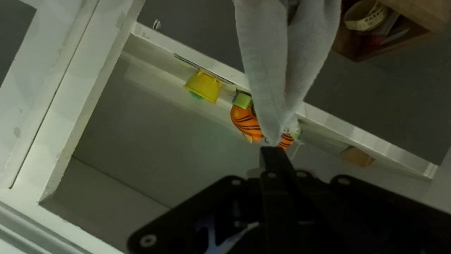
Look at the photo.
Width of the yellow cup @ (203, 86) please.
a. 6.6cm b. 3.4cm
b

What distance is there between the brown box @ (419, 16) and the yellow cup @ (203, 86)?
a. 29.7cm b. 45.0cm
a

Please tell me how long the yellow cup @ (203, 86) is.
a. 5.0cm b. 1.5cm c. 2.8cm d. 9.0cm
a

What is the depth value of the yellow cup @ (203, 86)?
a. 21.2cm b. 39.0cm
b

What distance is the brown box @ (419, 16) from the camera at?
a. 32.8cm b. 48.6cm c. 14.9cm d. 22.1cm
a

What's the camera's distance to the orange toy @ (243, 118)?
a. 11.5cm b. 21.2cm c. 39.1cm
c

